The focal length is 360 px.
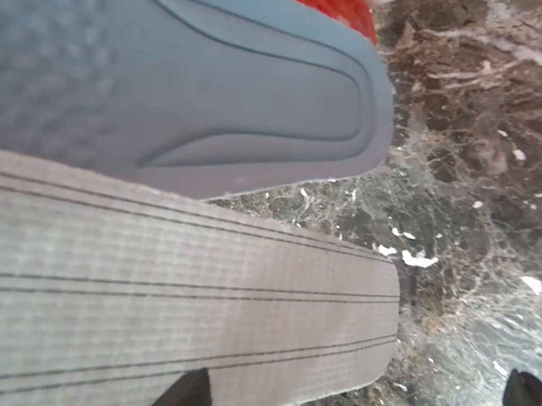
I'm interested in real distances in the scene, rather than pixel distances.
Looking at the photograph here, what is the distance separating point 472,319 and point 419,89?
0.386 feet

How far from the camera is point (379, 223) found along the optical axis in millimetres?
209

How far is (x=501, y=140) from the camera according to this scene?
0.153 m

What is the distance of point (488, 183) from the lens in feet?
0.517

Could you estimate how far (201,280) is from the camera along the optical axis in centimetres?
11.2

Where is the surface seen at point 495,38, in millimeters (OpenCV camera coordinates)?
(110, -76, 156)

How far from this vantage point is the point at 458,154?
0.558 ft

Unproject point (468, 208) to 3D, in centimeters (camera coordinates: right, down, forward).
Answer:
(9.8, 0.3, 16.5)

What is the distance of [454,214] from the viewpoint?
0.171 metres

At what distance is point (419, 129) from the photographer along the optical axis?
0.620 feet

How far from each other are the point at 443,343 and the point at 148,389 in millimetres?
138

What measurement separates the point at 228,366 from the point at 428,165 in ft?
0.441

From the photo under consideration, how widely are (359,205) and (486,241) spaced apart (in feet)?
0.266

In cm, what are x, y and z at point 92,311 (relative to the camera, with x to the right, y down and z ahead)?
(-4.0, 2.3, 9.8)

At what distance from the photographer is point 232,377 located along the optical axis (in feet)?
0.384

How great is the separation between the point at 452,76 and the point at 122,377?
0.181 metres

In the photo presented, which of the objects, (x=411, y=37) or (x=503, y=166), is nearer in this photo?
(x=503, y=166)

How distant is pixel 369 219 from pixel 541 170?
0.099m

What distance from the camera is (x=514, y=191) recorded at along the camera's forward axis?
148 millimetres
